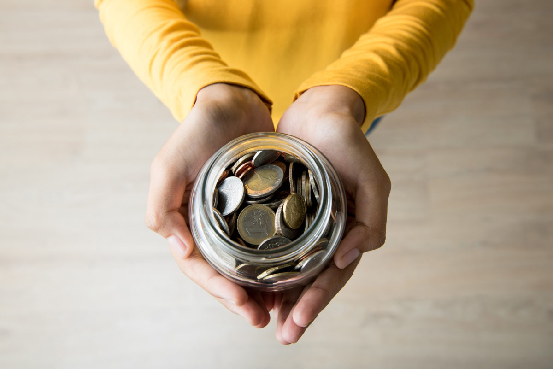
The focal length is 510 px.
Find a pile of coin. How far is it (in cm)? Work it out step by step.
Pixel: (269, 208)
Edge pixels: (249, 152), (292, 275)
Size in pixels = √((292 - 249)² + (275 - 152)²) = 130 px
Real size ≈ 7.9 cm
Depth = focal length · real size / size in pixels = 510 · 7.9 / 130 = 31.0 cm
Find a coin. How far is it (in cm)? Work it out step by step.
Pixel: (256, 223)
Edge pixels: (246, 241), (266, 206)
Size in pixels = √((266 - 246)² + (241 - 206)²) = 40 px
Real size ≈ 2.5 cm
Depth = focal length · real size / size in pixels = 510 · 2.5 / 40 = 31.9 cm
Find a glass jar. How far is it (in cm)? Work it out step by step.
Pixel: (283, 257)
Edge pixels: (189, 205), (343, 232)
Size in pixels = √((343 - 189)² + (232 - 205)²) = 156 px
Real size ≈ 9.0 cm
Depth = focal length · real size / size in pixels = 510 · 9.0 / 156 = 29.4 cm
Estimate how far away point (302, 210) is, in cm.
29.9
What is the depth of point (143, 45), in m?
0.358
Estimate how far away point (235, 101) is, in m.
0.343
